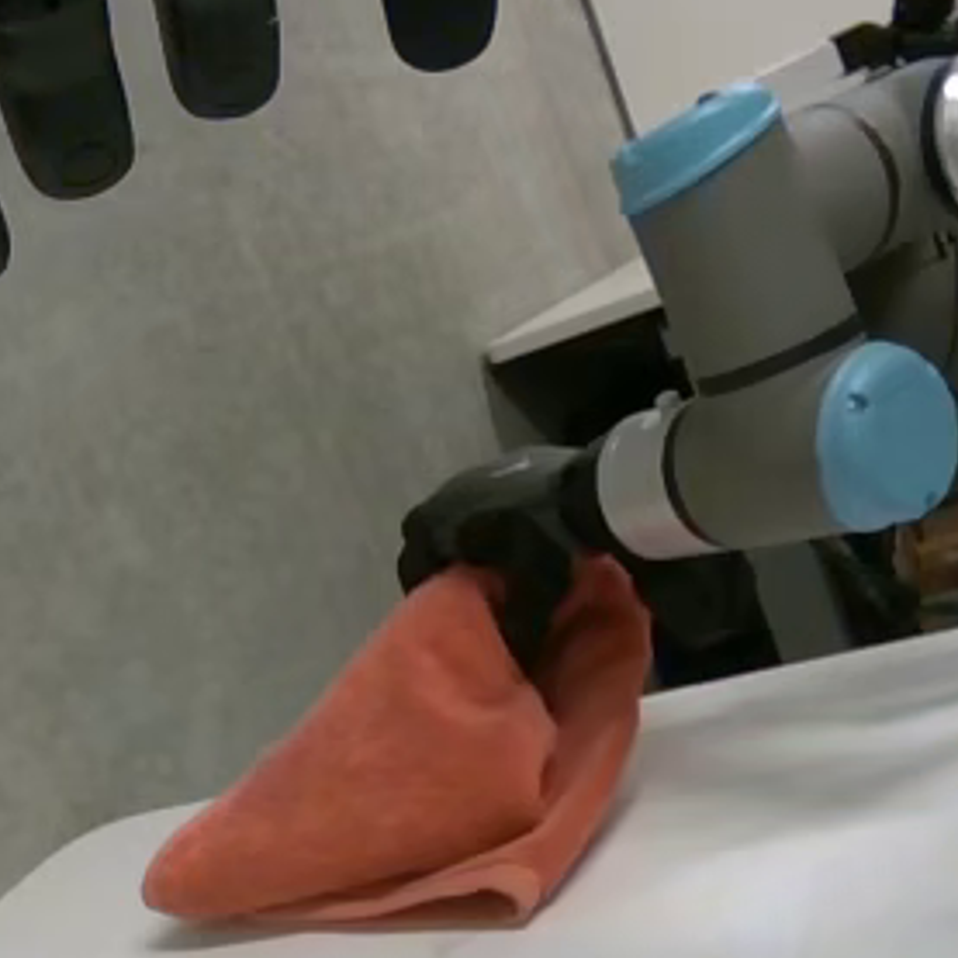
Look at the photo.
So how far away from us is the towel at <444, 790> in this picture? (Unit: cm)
The camera is 58.1 centimeters from the towel at <444, 790>.
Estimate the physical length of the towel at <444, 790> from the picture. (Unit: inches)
Looks like 8.4 inches.
